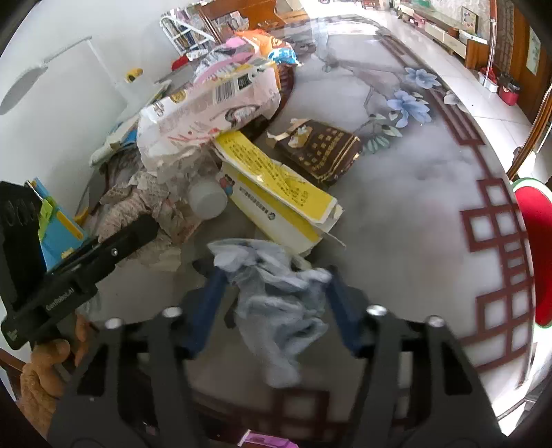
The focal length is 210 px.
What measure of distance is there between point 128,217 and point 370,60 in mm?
377

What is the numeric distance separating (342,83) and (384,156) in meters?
0.14

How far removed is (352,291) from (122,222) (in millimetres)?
153

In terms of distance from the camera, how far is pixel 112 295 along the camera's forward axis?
215mm

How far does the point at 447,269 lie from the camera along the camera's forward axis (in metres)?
0.11

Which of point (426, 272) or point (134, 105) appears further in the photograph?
point (134, 105)

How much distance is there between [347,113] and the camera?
8.17 inches

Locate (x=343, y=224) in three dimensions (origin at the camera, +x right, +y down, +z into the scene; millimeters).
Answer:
(53, 7, 158)

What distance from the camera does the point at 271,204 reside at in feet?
0.52

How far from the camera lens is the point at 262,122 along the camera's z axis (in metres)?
0.25

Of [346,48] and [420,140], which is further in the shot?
[346,48]

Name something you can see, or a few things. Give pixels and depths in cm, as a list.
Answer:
- dark brown wrapper (321, 148): 16.7 cm
- flattened yellow-and-white box (276, 186): 14.6 cm
- crumpled grey-blue tissue (276, 293): 11.0 cm

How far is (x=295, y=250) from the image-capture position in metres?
0.14

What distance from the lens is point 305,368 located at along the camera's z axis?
0.12 metres

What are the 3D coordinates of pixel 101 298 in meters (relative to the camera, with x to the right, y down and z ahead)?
(-0.260, 0.124, 0.222)

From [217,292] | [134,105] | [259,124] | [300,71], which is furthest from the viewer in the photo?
[134,105]

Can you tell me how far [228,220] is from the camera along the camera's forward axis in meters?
0.20

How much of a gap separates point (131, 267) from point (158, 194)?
6.05 inches
